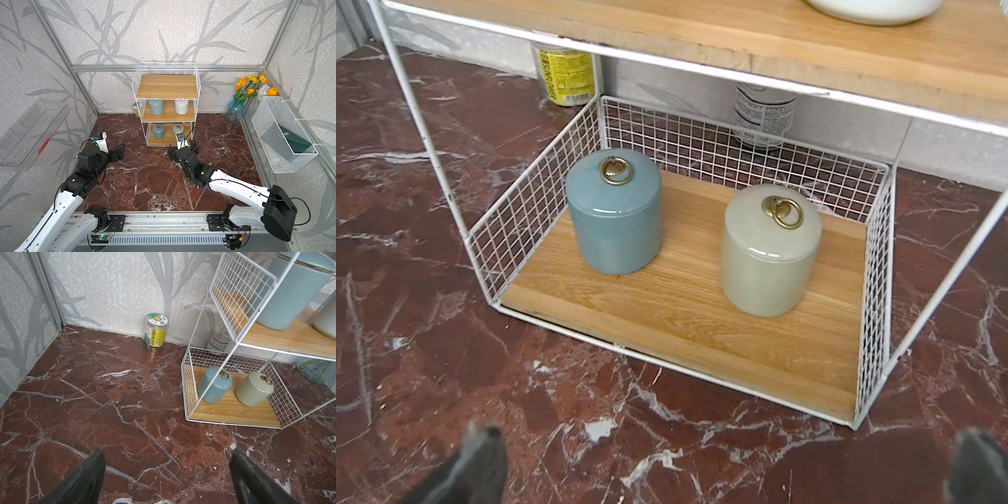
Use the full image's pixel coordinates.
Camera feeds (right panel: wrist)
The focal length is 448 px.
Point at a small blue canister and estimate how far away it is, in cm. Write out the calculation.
Position in the image: (613, 216)
Opposite edges: (611, 148), (617, 275)
Apparent size = √((617 − 611)² + (275 − 148)²) = 127 px
Real size ≈ 10.1 cm
Depth = focal length × real size / apparent size = 448 × 10.1 / 127 = 35.6 cm
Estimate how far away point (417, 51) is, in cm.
64.2
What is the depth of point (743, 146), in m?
0.553
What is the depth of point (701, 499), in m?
0.293
